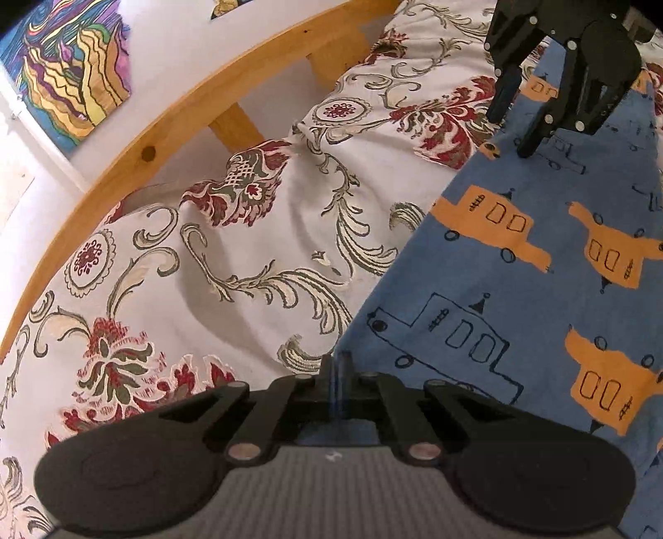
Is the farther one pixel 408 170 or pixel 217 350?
pixel 408 170

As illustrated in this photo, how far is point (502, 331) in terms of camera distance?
5.94 inches

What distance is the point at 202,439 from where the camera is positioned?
0.198 ft

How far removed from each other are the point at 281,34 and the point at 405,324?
43.1 centimetres

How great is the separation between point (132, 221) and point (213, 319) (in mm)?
144

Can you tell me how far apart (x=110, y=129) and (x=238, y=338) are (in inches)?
14.42

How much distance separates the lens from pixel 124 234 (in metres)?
0.228

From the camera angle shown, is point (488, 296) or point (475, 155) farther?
point (475, 155)

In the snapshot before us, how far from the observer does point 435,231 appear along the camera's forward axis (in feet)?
0.629

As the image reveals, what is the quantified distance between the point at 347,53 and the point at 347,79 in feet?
0.279

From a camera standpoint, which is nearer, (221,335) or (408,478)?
(408,478)

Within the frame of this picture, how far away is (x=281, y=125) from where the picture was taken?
0.392m

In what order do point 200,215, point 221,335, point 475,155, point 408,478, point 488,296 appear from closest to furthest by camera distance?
point 408,478, point 488,296, point 221,335, point 475,155, point 200,215

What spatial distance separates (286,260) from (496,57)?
0.247 m

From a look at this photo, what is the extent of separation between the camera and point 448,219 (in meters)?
0.192

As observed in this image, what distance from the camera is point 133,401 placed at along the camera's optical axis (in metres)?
0.154

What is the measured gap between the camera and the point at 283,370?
184 mm

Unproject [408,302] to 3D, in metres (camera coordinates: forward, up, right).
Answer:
(0.178, -0.009, 0.043)

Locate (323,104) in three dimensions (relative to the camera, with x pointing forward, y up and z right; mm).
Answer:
(360, 244, -16)

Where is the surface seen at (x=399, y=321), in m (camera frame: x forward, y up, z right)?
(0.175, -0.020, 0.037)

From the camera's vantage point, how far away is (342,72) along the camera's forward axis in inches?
15.93

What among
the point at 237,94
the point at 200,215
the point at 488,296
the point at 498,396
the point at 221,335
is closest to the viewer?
the point at 498,396

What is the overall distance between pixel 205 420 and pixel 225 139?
1.256 ft
